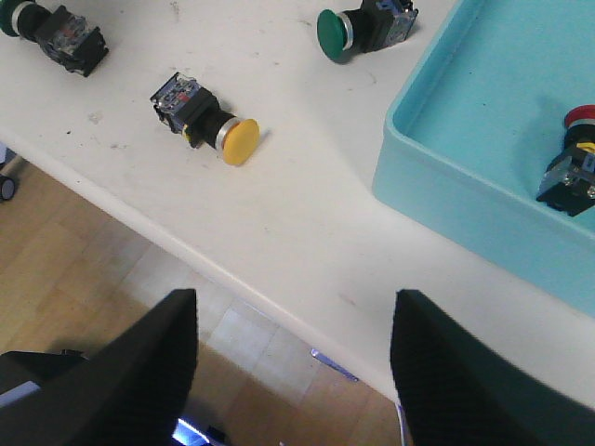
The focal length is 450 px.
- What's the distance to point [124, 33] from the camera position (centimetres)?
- About 39.4 cm from the camera.
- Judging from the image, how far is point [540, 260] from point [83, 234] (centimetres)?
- Straight line: 105.6 cm.
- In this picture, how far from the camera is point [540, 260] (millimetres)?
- It's about 285 mm away.
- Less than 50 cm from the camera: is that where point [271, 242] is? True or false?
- True
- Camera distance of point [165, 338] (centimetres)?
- About 9.0 cm from the camera.
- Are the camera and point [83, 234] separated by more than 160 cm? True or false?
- False
